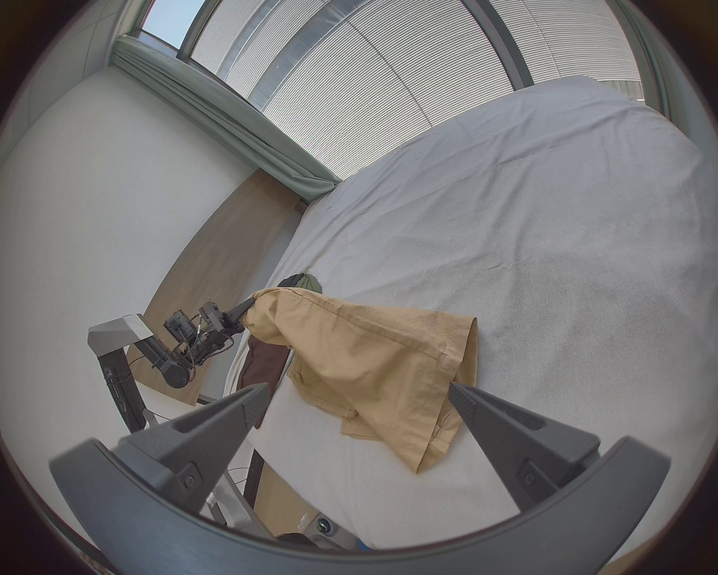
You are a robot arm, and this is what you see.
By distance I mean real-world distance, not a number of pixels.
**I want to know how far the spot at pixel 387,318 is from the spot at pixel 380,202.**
526 mm

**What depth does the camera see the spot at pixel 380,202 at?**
654 mm

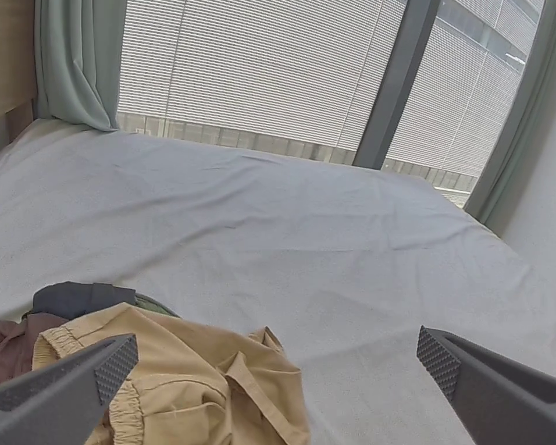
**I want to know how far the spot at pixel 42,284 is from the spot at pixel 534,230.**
2390 mm

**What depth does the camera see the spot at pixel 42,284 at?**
413 mm

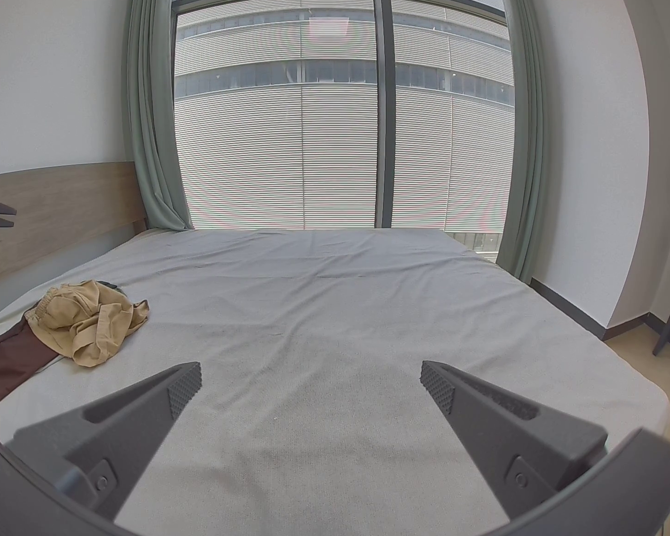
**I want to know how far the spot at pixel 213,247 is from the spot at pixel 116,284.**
491 mm

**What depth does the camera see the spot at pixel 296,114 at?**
1290 mm

